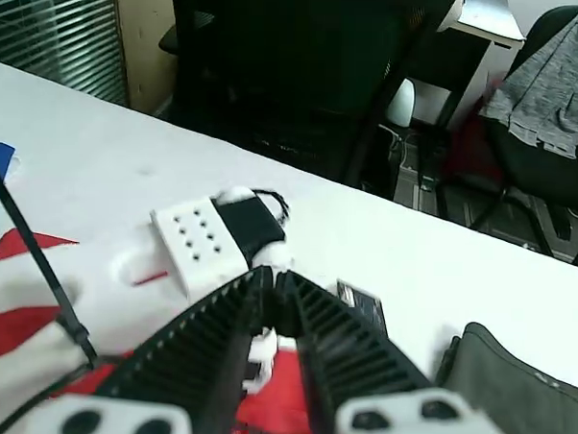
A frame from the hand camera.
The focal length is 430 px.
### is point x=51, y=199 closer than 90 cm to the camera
Yes.

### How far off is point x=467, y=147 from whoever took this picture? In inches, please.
About 73.3 in.

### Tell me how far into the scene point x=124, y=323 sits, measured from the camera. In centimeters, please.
About 20.0 cm.

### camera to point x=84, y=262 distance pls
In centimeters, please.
About 21.3 cm.

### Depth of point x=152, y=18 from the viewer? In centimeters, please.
About 121.0 cm.

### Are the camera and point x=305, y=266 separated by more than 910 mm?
No.

